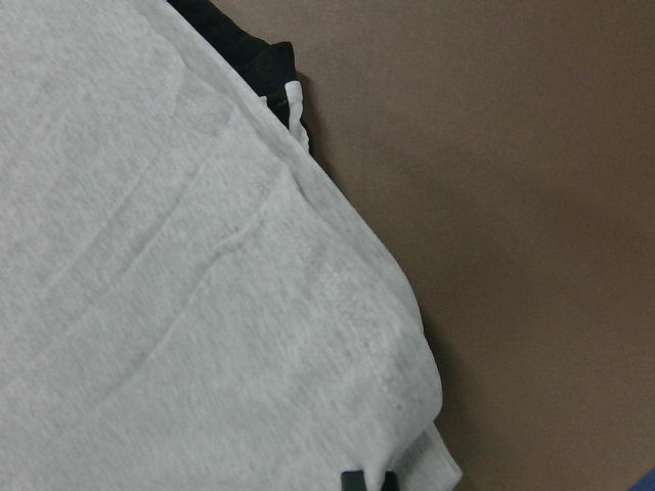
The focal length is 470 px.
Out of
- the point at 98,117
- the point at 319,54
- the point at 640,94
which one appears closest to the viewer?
the point at 640,94

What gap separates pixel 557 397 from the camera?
200mm

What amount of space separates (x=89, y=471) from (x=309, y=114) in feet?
0.703

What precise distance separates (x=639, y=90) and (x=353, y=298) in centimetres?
14.6

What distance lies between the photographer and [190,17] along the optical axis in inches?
9.38

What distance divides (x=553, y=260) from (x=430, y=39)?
0.112m

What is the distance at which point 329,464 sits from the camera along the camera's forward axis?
18.8 cm

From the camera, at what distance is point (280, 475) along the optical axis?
7.99 inches

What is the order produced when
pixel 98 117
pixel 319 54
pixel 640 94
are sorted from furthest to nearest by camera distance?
pixel 98 117
pixel 319 54
pixel 640 94

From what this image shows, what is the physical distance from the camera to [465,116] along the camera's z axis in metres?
0.210

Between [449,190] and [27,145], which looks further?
[27,145]

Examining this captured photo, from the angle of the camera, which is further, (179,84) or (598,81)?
(179,84)

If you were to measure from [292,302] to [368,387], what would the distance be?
5.1cm

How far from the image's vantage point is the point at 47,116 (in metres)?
0.255

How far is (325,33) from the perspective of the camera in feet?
0.737

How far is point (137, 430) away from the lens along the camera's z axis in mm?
238

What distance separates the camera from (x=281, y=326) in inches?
8.14

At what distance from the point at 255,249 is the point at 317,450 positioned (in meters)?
0.090

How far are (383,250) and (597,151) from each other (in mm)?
100

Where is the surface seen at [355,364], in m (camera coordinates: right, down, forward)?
(0.010, 0.046, 0.182)

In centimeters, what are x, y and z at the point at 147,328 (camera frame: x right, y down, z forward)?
(-9.1, 4.3, 23.9)

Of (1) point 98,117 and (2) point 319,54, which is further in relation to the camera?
(1) point 98,117

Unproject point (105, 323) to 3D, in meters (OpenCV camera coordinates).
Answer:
(-0.116, 0.041, 0.245)
